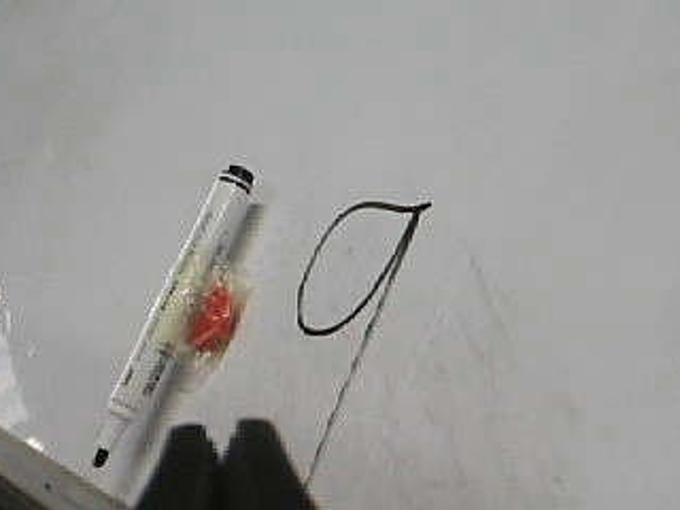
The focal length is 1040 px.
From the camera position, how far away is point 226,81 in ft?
1.752

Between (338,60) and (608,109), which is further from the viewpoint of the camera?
(338,60)

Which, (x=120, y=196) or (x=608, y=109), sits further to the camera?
(x=120, y=196)

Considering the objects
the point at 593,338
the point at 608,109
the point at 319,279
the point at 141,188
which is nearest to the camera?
the point at 593,338

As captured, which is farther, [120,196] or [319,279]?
[120,196]

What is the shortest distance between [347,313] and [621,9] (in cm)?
14.4

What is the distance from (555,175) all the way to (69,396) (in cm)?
26.1

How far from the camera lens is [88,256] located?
546 mm

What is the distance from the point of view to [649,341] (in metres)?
0.308

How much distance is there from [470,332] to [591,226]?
0.051 m

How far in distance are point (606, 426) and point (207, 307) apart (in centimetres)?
18.6

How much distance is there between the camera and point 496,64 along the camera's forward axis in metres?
0.404

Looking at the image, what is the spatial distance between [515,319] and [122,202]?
272mm

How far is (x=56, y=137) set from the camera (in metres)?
0.645

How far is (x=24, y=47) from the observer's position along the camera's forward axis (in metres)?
0.759

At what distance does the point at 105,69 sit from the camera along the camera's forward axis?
0.642 m

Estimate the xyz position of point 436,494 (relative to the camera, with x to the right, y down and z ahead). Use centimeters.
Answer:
(2.9, 7.3, 33.0)

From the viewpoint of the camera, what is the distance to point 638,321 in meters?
0.313

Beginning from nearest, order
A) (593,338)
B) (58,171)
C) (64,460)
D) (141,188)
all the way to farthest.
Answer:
(593,338), (64,460), (141,188), (58,171)

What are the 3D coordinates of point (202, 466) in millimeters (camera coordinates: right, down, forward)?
(-13, 20, 99)

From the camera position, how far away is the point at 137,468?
1.420 feet

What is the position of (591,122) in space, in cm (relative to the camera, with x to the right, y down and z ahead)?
(8.3, -4.5, 36.0)

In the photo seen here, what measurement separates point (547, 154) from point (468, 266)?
0.047m
